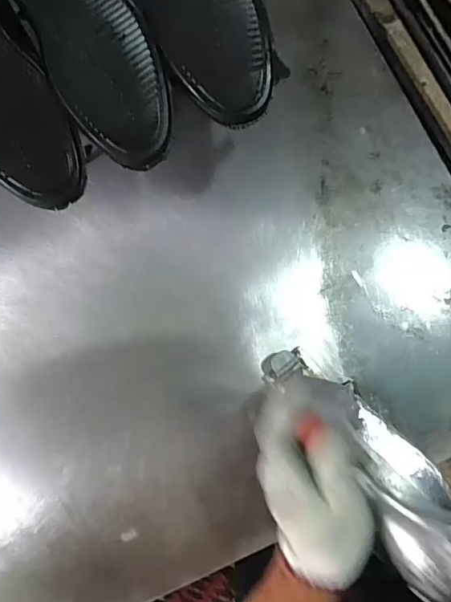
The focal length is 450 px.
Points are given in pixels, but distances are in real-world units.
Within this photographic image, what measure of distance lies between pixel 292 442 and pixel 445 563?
134 mm

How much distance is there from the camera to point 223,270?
605 mm

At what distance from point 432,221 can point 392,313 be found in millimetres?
128

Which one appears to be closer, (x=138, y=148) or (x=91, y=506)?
(x=138, y=148)

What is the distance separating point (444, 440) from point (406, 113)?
1.369 ft

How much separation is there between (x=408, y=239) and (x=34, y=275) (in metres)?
0.508

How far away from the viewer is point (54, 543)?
0.601 m

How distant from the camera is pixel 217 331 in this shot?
1.984ft

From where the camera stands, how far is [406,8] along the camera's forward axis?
120.5 centimetres

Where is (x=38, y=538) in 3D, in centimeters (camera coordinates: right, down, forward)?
(-25.2, 32.1, 60.4)

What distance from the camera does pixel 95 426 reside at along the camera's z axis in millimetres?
606

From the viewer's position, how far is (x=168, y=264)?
62.0 cm

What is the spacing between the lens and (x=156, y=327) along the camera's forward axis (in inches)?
24.39

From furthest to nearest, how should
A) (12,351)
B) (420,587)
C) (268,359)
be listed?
(12,351) → (268,359) → (420,587)

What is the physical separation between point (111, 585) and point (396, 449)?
436 millimetres

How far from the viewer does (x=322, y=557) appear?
0.328 metres

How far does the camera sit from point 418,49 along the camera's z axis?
125.9 cm

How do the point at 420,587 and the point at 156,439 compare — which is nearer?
the point at 420,587

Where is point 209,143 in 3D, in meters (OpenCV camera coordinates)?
(-0.022, -0.208, 0.603)

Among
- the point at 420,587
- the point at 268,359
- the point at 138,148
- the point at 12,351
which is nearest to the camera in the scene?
the point at 420,587

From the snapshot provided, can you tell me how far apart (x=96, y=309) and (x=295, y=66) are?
418 millimetres

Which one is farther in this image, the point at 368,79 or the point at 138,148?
the point at 368,79

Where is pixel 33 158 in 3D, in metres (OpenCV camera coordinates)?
(-0.181, -0.133, 0.431)
